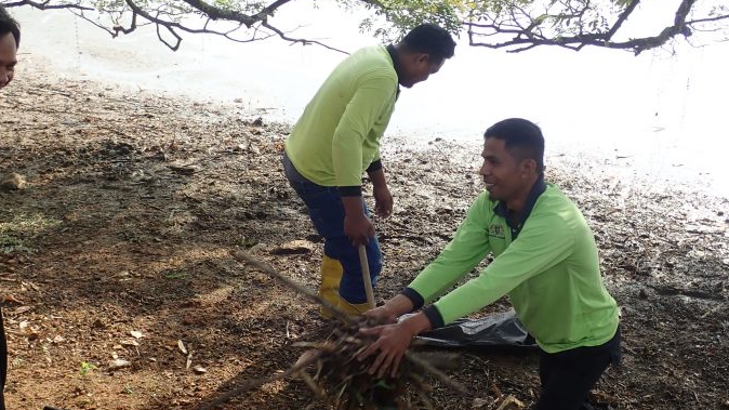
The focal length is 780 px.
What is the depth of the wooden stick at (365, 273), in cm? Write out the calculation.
Opposite edges: (361, 244), (372, 309)
Actual size ≈ 38.2 cm
Apparent size = √((372 - 361)² + (309 - 244)²) = 66 px
Depth = focal length · actual size / apparent size = 780 · 38.2 / 66 = 451.5 cm
